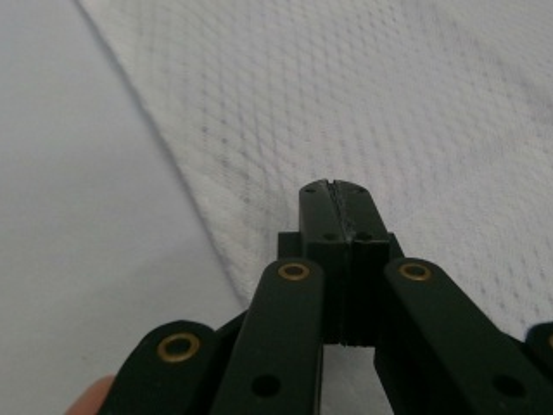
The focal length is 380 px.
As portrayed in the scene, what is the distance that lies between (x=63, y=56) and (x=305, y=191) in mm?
113

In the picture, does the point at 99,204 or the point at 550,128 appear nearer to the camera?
the point at 99,204

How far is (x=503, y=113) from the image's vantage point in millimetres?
150

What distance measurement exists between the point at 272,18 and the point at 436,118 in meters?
0.083

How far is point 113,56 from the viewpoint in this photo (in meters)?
0.148

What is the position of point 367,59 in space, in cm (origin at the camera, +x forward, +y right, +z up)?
(15.8, 3.9, 6.3)

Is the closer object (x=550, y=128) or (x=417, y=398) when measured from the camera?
(x=417, y=398)

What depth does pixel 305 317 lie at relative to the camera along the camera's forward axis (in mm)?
62

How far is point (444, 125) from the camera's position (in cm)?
14.4

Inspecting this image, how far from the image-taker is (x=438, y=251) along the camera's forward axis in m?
0.119

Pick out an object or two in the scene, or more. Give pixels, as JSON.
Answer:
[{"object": "mesh", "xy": [446, 104]}]

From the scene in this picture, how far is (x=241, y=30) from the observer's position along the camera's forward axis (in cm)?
16.0

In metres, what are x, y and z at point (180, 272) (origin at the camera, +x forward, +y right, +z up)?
(0.110, -0.028, -0.019)

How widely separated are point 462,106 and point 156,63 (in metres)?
0.124

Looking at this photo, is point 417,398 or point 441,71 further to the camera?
point 441,71

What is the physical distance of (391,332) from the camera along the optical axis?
72 millimetres

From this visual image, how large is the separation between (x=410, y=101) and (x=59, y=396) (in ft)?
0.492

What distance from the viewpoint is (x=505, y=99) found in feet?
0.504
